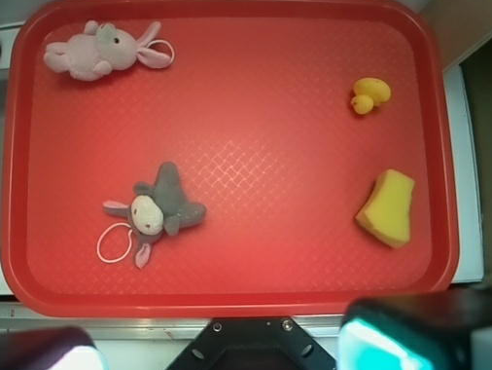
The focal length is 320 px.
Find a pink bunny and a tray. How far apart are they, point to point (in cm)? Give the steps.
Pink bunny: pixel (97, 51), depth ≈ 27.0 cm
Tray: pixel (251, 291), depth ≈ 28.3 cm
Offset across the image ≈ 24.9 cm
Depth offset = 28.3 - 27.0 = 1.3 cm
Straight-line distance = √(offset across the image² + depth offset²) = √(24.9² + 1.3²) = 24.9 cm
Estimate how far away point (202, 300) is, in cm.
27.4
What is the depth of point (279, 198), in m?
0.290
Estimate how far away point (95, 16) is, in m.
0.294
